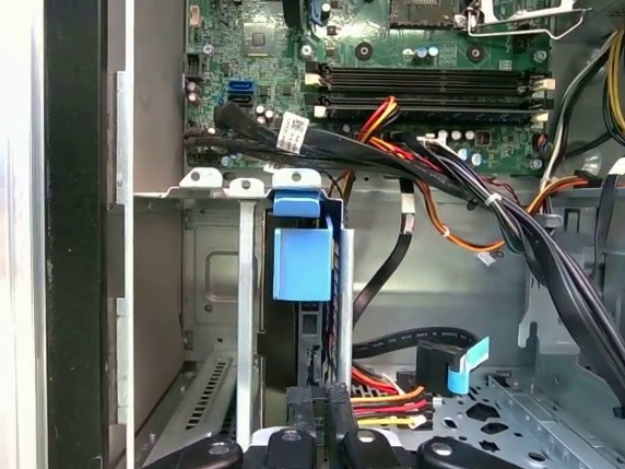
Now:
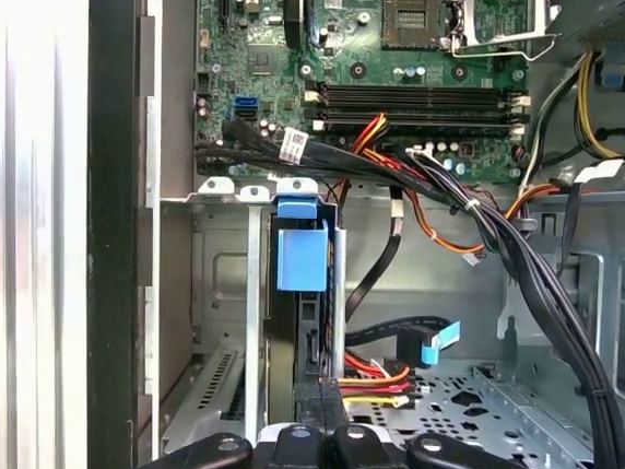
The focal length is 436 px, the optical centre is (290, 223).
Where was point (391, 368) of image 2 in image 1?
[405, 384]
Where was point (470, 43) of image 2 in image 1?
[487, 20]
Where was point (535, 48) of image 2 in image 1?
[560, 26]
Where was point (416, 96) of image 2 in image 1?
[428, 80]
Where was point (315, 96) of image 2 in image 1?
[316, 80]
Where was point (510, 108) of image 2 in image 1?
[532, 93]
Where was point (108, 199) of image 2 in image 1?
[70, 194]
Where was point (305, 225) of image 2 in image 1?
[305, 224]
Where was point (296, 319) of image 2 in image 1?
[296, 333]
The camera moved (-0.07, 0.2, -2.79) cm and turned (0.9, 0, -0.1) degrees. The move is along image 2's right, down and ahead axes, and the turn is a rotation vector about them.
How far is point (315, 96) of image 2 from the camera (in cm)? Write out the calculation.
In image 1: (316, 80)
Lens distortion: small
Corrected for the turn = (316, 80) rotated by (-0.9, 0, 0.1) degrees = (316, 88)
Disparity in y = 88 − 96 = -8 px, too small to triangulate
Estimated depth ≈ 30.2 cm
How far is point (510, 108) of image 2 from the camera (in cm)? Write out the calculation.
In image 1: (532, 93)
Lens distortion: small
Corrected for the turn = (532, 93) rotated by (-0.9, 0, 0.1) degrees = (531, 101)
Disparity in x = 531 − 510 = 21 px
Pixels from centre = 531 − 290 = 241 px
Depth = (focal length × move right − pixels from centre × move ahead) / disparity = (436 × (-0.07) − 241 × (-2.79)) / 21 = (-30.52 − (-672.39)) / 21 = 641.87 / 21 = 30.6 cm
